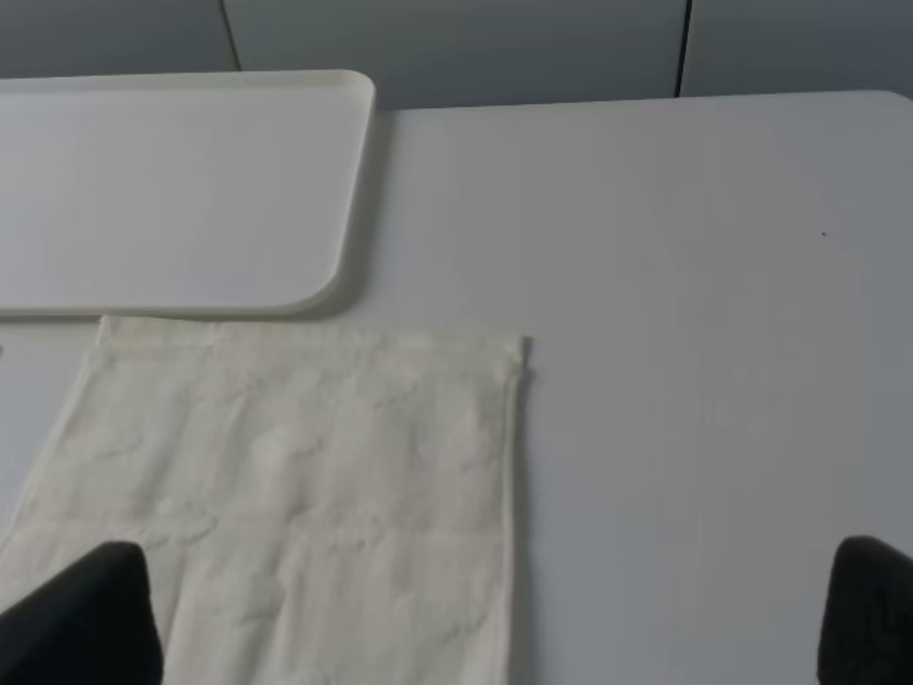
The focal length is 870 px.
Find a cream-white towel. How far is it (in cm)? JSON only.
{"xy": [301, 500], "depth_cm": 42.5}
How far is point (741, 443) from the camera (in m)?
0.437
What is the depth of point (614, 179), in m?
0.569
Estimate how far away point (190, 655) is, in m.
0.376
